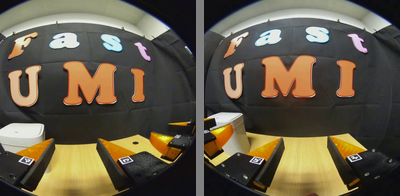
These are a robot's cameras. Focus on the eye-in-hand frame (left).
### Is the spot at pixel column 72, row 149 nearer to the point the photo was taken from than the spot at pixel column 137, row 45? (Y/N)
Y

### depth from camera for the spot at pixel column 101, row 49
about 60.6 cm

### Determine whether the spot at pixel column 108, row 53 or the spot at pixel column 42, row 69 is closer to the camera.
the spot at pixel column 42, row 69

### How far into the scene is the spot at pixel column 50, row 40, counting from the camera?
about 50.6 cm

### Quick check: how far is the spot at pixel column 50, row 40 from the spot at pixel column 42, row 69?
about 33.7 cm

